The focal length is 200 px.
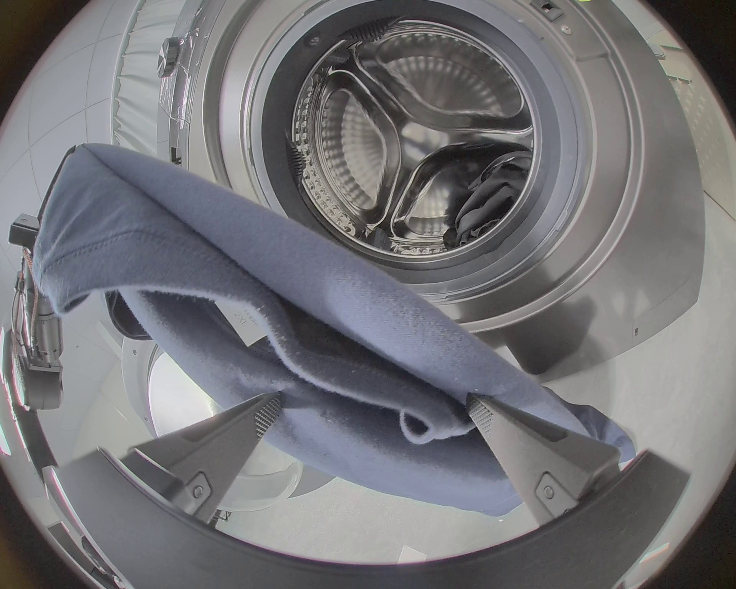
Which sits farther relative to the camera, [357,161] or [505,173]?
[357,161]

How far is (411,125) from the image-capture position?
321 millimetres

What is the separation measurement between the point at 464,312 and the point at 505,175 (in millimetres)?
215

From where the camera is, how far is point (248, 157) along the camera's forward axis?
0.193 m

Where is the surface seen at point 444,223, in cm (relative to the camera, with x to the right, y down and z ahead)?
(19.9, -18.3, 48.6)

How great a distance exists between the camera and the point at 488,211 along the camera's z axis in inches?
10.06

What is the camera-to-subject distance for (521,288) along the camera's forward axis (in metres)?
0.195

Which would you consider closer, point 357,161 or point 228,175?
point 228,175

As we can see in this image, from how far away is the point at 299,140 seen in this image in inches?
8.87

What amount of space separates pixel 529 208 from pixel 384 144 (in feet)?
1.088

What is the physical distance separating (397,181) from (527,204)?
31.3 cm

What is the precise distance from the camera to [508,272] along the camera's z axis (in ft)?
0.629

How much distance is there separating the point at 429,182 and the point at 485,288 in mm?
318

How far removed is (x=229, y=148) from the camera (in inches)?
7.25

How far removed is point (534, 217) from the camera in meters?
0.160

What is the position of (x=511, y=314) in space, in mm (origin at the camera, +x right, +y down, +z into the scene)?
(183, 27, 222)

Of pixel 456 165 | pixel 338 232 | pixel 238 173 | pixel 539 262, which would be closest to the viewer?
pixel 539 262
